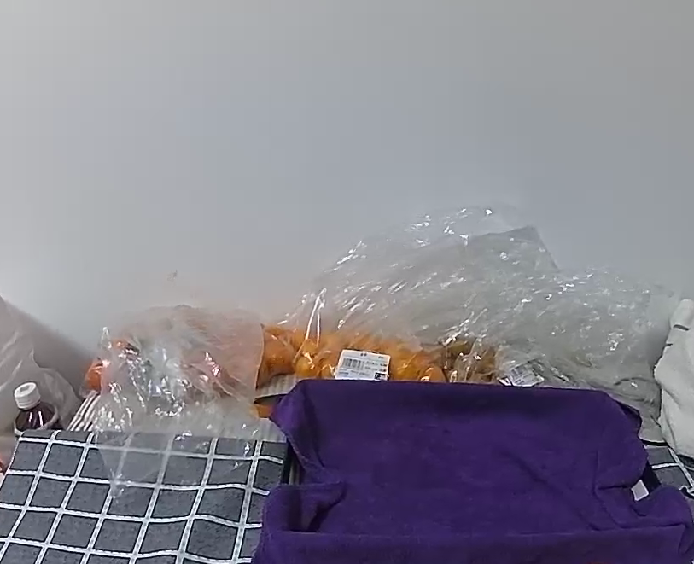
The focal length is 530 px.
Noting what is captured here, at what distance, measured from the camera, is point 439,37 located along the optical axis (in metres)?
0.562

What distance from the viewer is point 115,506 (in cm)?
39.1

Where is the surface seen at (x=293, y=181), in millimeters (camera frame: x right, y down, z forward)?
(-64, -122, 620)

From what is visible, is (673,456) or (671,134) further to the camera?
(671,134)

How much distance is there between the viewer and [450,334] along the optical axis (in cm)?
61.2

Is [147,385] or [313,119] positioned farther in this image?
[313,119]

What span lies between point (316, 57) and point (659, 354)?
1.884 feet

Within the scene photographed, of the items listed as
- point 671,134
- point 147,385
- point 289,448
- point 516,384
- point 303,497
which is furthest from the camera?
point 671,134

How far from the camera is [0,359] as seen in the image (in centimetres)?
53.1

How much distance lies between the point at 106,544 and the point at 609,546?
400 millimetres

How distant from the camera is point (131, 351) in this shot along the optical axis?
1.679 feet

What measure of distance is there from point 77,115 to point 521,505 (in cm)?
66.6

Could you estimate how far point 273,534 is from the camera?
0.330m

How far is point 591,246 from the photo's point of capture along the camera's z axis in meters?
0.637

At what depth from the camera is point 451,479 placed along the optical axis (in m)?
0.428

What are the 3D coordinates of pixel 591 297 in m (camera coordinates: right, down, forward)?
(0.294, 0.006, 0.589)

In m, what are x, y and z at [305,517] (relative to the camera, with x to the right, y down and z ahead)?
(-0.034, 0.177, 0.368)

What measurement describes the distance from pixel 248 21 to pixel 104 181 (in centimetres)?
26.0

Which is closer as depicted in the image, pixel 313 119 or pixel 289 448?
pixel 289 448

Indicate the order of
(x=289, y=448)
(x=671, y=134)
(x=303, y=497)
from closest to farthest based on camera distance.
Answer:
(x=303, y=497), (x=289, y=448), (x=671, y=134)

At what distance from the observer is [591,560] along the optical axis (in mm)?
323

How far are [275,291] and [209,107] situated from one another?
0.247 metres

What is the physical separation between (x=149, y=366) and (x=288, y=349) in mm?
169
